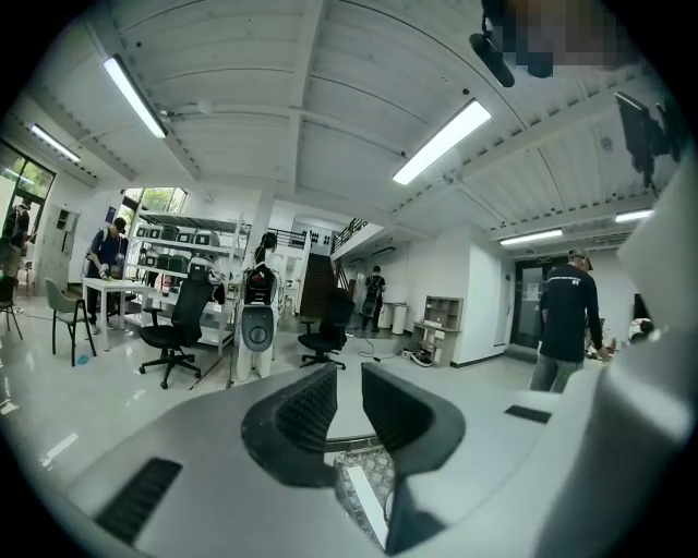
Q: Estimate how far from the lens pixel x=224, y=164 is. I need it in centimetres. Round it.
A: 204 centimetres
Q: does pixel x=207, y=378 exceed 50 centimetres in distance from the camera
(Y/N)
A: Y
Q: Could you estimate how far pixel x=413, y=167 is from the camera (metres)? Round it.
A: 1.44 metres
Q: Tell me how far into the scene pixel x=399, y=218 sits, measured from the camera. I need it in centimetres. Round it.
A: 303 centimetres
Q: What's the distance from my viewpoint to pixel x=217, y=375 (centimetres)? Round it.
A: 140 centimetres
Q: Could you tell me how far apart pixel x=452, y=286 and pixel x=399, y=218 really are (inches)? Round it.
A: 68 inches
